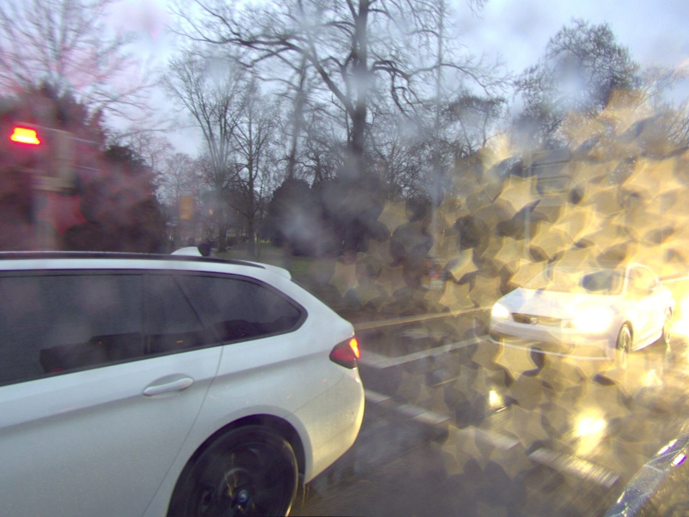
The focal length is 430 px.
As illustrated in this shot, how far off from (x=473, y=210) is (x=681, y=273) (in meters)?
20.8

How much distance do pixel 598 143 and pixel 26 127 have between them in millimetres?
22084

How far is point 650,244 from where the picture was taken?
123 ft

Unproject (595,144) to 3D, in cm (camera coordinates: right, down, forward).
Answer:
(1140, -503, 2029)

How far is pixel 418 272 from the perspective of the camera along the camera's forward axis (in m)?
13.1

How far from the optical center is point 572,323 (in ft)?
19.9

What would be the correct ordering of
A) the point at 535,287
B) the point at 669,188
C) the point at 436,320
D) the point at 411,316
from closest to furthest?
the point at 535,287 → the point at 411,316 → the point at 436,320 → the point at 669,188

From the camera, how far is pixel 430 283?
12.3 m

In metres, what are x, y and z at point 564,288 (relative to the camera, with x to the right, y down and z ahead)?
(3.36, 0.43, 6.80)

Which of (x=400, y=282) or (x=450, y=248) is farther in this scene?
(x=450, y=248)

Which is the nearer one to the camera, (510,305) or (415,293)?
(510,305)

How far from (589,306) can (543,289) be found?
0.92m

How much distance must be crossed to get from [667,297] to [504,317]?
10.7 feet

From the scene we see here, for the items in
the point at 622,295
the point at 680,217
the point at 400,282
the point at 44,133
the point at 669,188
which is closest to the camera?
the point at 44,133

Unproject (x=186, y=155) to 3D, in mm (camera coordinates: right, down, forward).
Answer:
(-4223, -2636, 11122)

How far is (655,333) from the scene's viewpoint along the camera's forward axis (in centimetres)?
708

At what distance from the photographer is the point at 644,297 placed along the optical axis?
6773 mm

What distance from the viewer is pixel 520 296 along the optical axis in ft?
22.3

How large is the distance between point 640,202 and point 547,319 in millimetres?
33065

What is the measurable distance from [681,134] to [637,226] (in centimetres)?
678

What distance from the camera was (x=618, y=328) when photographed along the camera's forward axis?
232 inches

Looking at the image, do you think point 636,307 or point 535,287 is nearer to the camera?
point 636,307

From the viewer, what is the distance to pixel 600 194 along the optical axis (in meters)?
29.2
